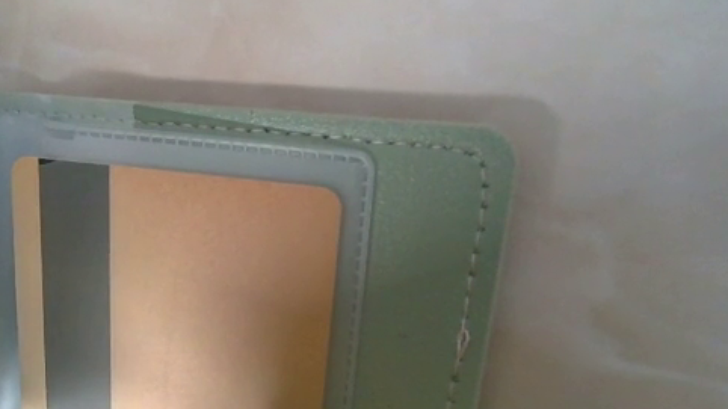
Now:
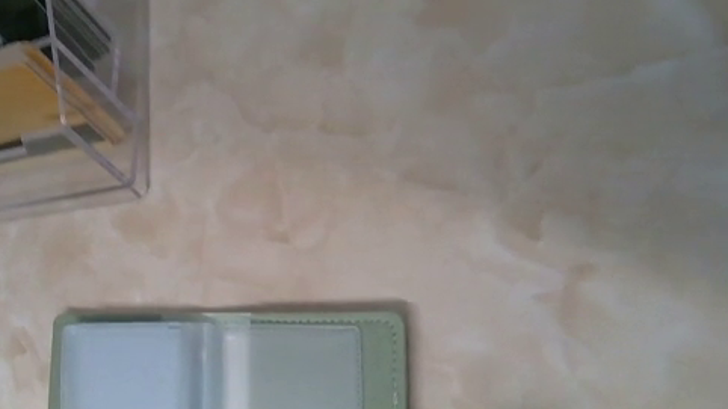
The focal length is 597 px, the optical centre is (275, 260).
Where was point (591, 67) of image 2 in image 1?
out of view
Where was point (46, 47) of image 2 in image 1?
out of view
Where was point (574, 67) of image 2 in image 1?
out of view
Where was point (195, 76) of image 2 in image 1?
out of view
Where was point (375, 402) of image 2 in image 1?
[399, 313]
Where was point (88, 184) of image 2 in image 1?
out of view
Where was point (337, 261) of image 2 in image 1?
out of view
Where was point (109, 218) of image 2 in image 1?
out of view
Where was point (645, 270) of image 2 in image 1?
out of view
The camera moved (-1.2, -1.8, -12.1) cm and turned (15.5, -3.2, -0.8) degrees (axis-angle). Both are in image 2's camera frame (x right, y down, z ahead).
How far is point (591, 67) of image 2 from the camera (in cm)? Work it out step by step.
Match in image 1: out of view, so can't triangulate
Depth ≈ 18.2 cm
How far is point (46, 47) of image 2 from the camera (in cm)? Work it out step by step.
Match in image 1: out of view, so can't triangulate
Depth ≈ 22.0 cm
